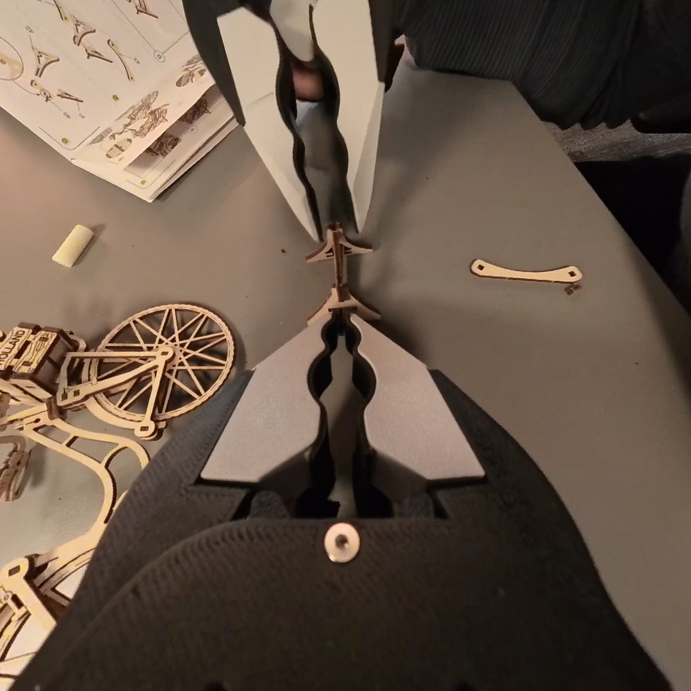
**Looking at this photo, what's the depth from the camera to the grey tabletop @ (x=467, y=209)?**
It's 18.1 centimetres away.

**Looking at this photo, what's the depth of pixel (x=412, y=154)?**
It's 19.9 centimetres away.

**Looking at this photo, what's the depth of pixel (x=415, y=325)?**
It's 15.9 centimetres away.

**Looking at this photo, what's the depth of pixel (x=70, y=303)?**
It's 17.8 centimetres away.

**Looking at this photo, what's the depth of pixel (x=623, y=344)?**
It's 14.7 centimetres away.

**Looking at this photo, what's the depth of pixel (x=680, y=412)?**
It's 13.5 centimetres away.

